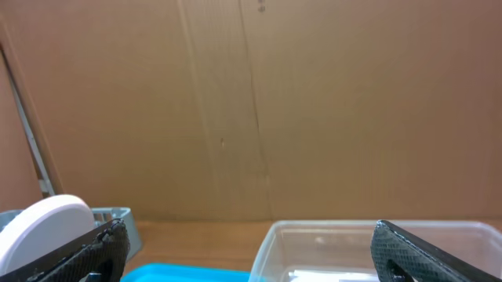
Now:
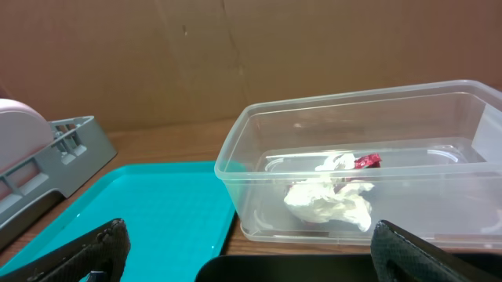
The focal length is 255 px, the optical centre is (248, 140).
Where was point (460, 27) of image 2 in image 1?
[467, 161]
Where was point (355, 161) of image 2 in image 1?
out of view
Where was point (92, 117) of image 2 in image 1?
[129, 210]
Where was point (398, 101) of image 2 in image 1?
[416, 234]
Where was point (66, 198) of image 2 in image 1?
out of view
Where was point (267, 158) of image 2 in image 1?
[290, 275]
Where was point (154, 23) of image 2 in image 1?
[197, 133]
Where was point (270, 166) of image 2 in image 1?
out of view
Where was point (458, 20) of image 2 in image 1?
[464, 156]
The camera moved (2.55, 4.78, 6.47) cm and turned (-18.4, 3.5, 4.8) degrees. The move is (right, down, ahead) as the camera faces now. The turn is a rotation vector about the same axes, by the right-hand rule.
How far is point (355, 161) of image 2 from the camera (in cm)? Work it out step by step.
Match in image 1: out of view, so can't triangulate
Estimated depth: about 33.4 cm
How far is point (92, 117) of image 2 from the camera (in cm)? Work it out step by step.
Match in image 1: (129, 210)
Lens distortion: small
Without the rotation = (129, 210) rotated by (18.4, -3.5, -4.8) degrees = (118, 137)
Parallax in x = 118 - 92 = 26 px
Pixels from centre = 118 - 248 = -130 px
Depth = (focal length * move right - pixels from centre * move ahead) / parallax = (255 * 2.55 - (-130) * 6.47) / 26 = (650.25 - (-841.1)) / 26 = 1491.35 / 26 = 57.4 cm
